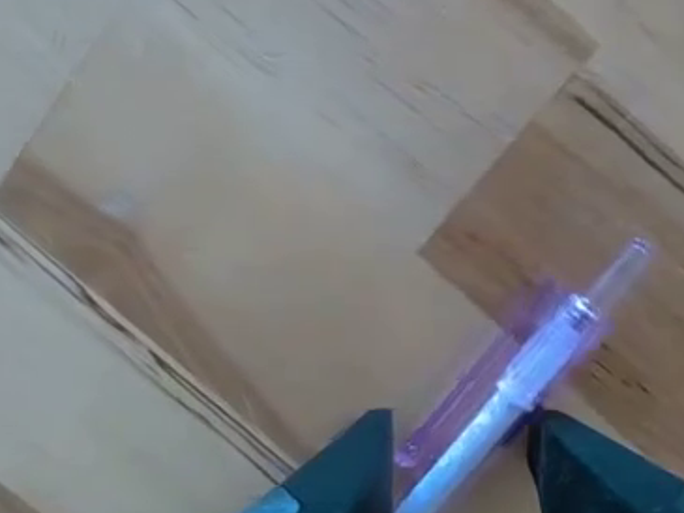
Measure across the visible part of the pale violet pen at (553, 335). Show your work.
Actual size ≈ 5.7 cm
Edges: (405, 491), (644, 240)
Apparent size = √((644 − 405)² + (491 − 240)²) = 347 px
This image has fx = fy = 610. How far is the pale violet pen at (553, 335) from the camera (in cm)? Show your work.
Depth = focal length × actual size / apparent size = 610 × 5.7 / 347 = 10.0 cm
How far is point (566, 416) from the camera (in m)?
0.101
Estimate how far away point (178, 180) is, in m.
0.099
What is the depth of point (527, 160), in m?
0.097
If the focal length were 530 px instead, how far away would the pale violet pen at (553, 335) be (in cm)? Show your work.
Depth = focal length × actual size / apparent size = 530 × 5.7 / 347 = 8.7 cm
